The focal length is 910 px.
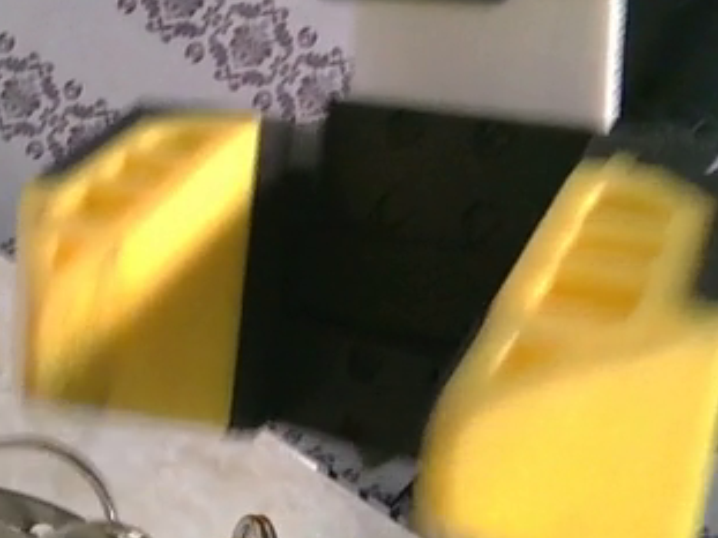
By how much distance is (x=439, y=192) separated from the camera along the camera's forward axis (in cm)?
16.8

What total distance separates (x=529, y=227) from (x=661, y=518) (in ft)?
0.232

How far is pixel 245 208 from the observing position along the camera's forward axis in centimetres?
15.9

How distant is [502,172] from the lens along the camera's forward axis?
16.3 cm

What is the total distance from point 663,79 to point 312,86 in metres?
0.462

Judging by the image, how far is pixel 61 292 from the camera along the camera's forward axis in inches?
4.43

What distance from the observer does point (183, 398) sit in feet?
0.489

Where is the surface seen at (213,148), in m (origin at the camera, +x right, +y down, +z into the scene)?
(-0.024, -0.020, 0.148)

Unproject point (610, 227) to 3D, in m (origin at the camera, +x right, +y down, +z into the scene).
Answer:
(0.033, -0.006, 0.124)

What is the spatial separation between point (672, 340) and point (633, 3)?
5.48 inches

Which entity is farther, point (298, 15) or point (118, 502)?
point (298, 15)

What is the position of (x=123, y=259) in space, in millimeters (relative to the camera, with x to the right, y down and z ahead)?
(-33, -1, 124)

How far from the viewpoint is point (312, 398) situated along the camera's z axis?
0.182m

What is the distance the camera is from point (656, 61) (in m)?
0.216

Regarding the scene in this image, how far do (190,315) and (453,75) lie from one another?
6.8 cm

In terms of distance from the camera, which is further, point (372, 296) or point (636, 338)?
point (372, 296)

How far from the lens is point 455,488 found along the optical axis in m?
0.092

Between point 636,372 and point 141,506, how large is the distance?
0.438 metres

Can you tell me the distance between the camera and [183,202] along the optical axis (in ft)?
0.452

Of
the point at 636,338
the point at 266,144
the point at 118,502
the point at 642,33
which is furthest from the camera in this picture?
the point at 118,502

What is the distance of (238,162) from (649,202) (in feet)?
0.214

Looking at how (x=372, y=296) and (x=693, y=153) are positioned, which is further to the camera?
(x=372, y=296)

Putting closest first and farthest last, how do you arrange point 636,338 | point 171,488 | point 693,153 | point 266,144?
1. point 636,338
2. point 693,153
3. point 266,144
4. point 171,488
